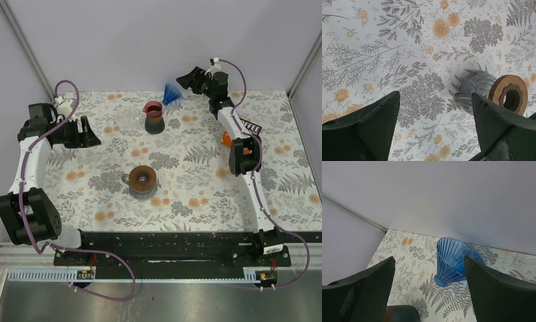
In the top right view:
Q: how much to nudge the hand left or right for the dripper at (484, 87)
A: right 0.097 m
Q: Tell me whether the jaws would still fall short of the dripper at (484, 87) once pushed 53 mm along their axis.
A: yes
